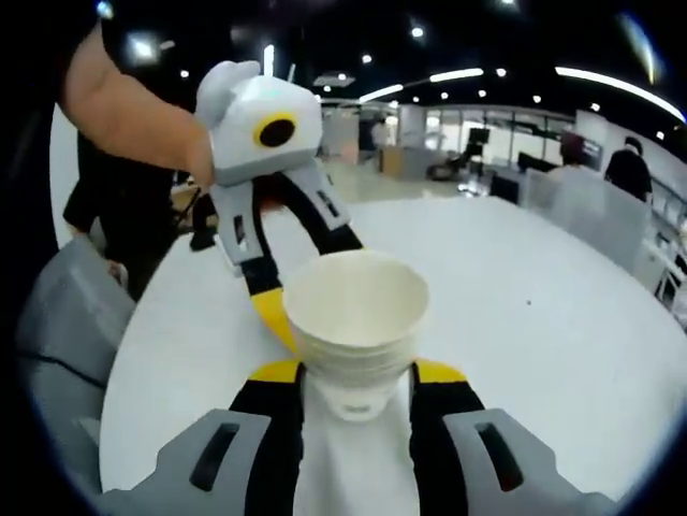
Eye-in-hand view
Let me check the distance from the spot at (417, 152) to the spot at (351, 170). (Unit: m) Answer in a sentence. That's roughly 1.67 meters.
What's the spatial distance between the spot at (332, 113) and the spot at (448, 317) in m? Tell me briefly. About 6.59 meters apart.
Would you say the spot at (332, 113) is behind the spot at (448, 317), depth-wise, from the camera's view? Reply YES or NO. YES
Measure the straight-line distance from the spot at (268, 155) to the spot at (495, 186). (Unit: m) Answer in a sentence. It comes to 4.63 meters.
For this image, determine the depth of the spot at (268, 155). (Unit: m) Tell me briefly. 0.13 meters.
Does the spot at (471, 304) or the spot at (351, 170) sit farther from the camera? Tell me briefly. Probably the spot at (351, 170).
